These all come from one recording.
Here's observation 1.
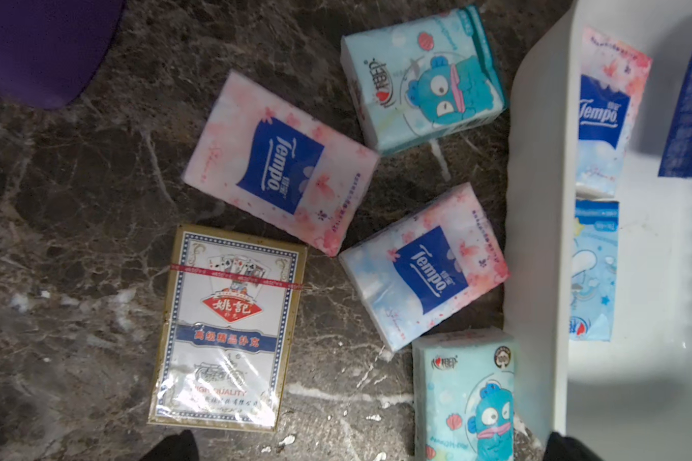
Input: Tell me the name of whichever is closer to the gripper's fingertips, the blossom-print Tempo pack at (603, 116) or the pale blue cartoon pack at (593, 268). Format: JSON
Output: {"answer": "pale blue cartoon pack"}
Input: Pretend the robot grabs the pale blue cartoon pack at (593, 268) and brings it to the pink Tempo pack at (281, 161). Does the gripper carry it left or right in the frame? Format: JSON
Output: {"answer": "left"}
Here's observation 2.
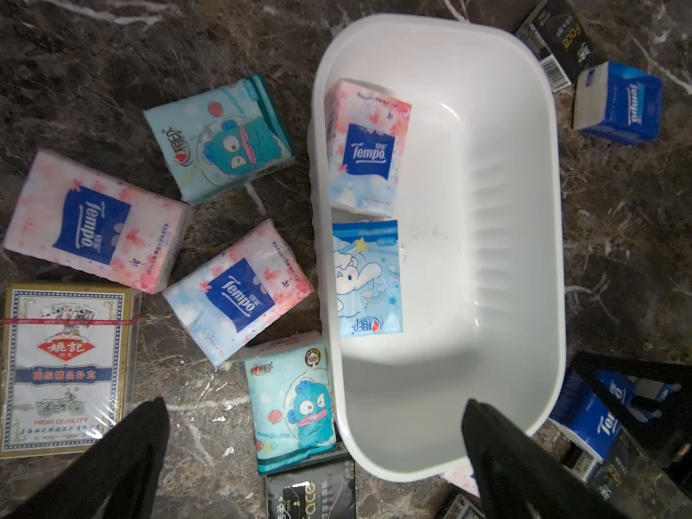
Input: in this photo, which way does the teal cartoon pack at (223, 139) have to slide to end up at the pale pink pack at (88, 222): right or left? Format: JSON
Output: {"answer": "left"}
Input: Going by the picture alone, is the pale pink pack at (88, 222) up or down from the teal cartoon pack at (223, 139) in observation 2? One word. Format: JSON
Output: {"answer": "down"}
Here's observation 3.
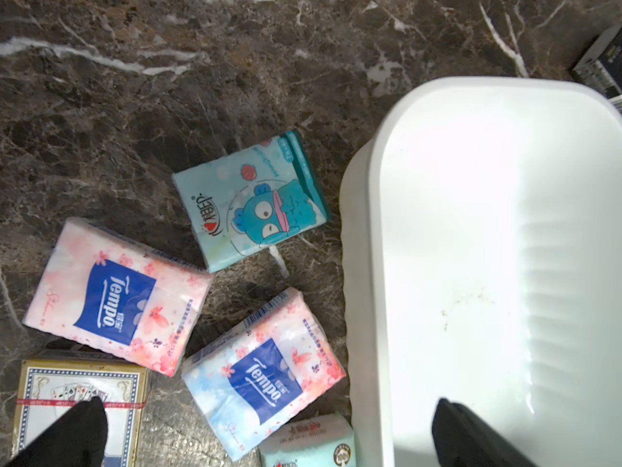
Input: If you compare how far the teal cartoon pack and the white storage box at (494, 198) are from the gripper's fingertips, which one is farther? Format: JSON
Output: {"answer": "white storage box"}
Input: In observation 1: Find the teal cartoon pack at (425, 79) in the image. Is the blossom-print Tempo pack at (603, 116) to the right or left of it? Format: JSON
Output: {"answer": "right"}
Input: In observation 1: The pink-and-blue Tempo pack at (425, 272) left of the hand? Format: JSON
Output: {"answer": false}
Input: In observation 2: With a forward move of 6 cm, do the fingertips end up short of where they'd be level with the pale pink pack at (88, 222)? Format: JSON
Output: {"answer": true}
